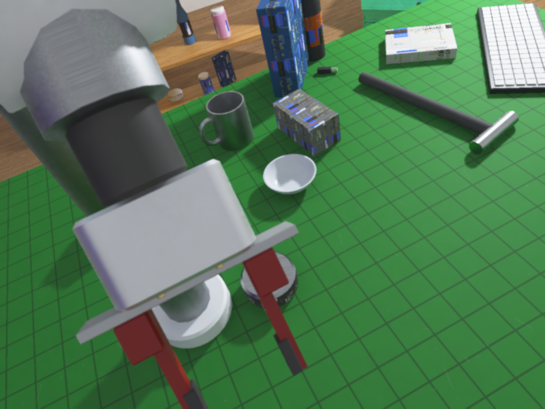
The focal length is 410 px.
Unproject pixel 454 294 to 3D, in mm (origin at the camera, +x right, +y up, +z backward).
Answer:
(256, -126, -583)

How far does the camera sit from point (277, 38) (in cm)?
87.4

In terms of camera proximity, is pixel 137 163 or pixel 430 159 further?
pixel 430 159

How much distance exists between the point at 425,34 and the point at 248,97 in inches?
17.87

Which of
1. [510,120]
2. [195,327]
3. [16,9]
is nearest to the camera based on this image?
[16,9]

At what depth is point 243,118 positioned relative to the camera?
33.28 inches

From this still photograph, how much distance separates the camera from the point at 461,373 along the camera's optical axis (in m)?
0.514

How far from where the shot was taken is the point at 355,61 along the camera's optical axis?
1028 millimetres

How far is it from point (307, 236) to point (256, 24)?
170.7cm

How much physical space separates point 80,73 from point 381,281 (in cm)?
52.6

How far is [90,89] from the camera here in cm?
19.0

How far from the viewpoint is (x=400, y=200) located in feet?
2.339

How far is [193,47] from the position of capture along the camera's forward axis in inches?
81.12

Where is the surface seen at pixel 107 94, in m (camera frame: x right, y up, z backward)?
(-0.076, 0.051, -0.191)

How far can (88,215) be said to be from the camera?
414mm

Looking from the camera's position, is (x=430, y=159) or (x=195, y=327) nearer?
(x=195, y=327)

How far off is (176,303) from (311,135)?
407mm

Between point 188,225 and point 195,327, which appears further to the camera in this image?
point 195,327

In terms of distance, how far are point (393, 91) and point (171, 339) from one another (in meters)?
0.662

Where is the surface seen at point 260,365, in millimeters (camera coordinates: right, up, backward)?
(-16, -221, -569)

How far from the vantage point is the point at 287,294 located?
23.94 inches

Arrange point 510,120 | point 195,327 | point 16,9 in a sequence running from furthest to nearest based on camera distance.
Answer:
point 510,120
point 195,327
point 16,9

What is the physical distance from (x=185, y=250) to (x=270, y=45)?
0.768 m
